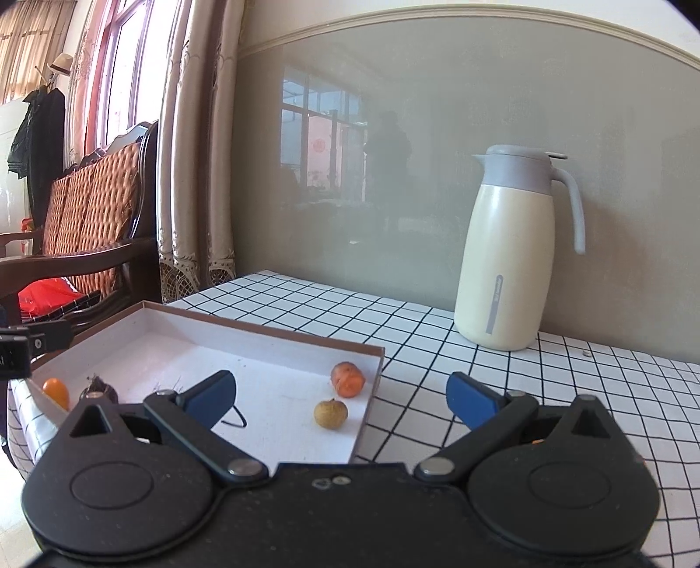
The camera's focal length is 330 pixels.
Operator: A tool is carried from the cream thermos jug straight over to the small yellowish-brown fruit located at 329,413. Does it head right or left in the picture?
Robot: left
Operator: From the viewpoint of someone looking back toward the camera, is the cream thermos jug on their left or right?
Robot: left
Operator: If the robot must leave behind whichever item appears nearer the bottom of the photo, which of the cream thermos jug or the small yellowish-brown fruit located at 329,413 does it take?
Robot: the cream thermos jug
